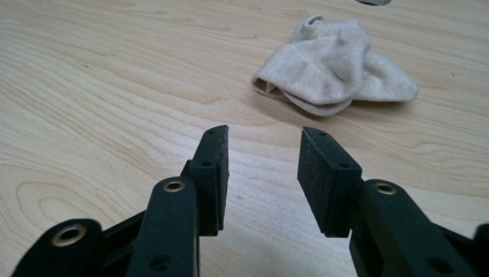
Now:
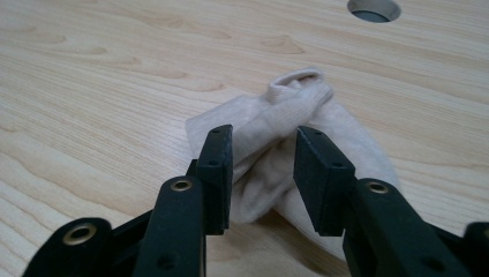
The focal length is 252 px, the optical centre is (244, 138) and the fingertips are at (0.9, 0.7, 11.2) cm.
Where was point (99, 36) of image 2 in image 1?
[161, 4]
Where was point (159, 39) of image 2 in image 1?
[207, 8]
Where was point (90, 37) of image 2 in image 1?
[154, 4]
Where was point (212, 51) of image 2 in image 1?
[248, 16]
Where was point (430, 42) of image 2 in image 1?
[412, 18]
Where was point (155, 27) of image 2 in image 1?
[202, 0]
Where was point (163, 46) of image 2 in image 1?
[210, 12]
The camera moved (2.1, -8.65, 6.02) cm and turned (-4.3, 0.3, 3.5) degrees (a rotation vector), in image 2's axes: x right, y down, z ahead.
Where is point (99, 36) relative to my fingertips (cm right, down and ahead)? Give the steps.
Match in image 1: (161, 4)
Lens distortion: small
Without the rotation = (161, 4) rotated by (4.3, -0.3, -3.5) degrees = (147, -16)
Parallax in y = -16 - 36 = -52 px
Pixels from centre = -16 - 138 = -154 px
Depth = (focal length * move down - pixels from centre * move ahead) / parallax = (252 * (-8.65) - (-154) * 6.02) / (-52) = (-2179.8 - (-927.08)) / (-52) = -1252.72 / (-52) = 24.1 cm
Right of the camera = (x - centre x) * depth / focal length = (99 - 244) * 24.1 / 252 = -13.9 cm
Down from the camera = (y - centre y) * depth / focal length = (36 - 138) * 24.1 / 252 = -9.8 cm
From the fingertips = (right, down, depth) - fingertips = (-13.9, -9.8, 24.1) - (0.9, 0.7, 11.2) = (-14.8, -10.5, 12.9) cm
Between the fingers? no
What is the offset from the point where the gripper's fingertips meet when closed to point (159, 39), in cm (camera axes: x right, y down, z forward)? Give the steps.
Match in image 1: (207, 8)
Lens distortion: small
Without the rotation = (207, 8) rotated by (4.3, -0.3, -3.5) degrees = (195, -14)
Parallax in y = -14 - 39 = -53 px
Pixels from centre = -14 - 138 = -152 px
Depth = (focal length * move down - pixels from centre * move ahead) / parallax = (252 * (-8.65) - (-152) * 6.02) / (-53) = (-2179.8 - (-915.04)) / (-53) = -1264.76 / (-53) = 23.9 cm
Right of the camera = (x - centre x) * depth / focal length = (159 - 244) * 23.9 / 252 = -8.1 cm
Down from the camera = (y - centre y) * depth / focal length = (39 - 138) * 23.9 / 252 = -9.4 cm
From the fingertips = (right, down, depth) - fingertips = (-8.1, -9.4, 23.9) - (0.9, 0.7, 11.2) = (-9.0, -10.1, 12.7) cm
Between the fingers? no
